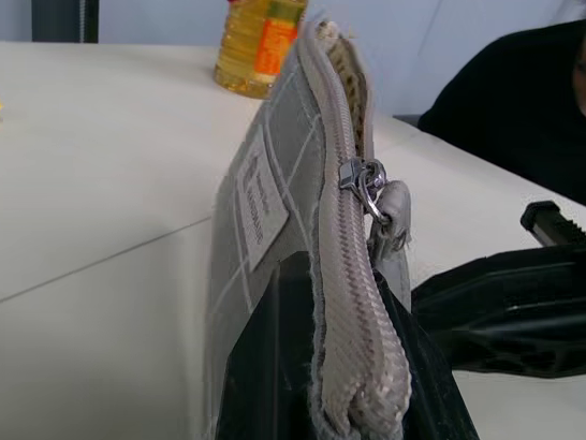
### Find the grid pouch. Give the pixel, then the depth in millimeters.
(280, 184), 130 millimeters

### Where in the image can you see the orange sticker?
(275, 41)

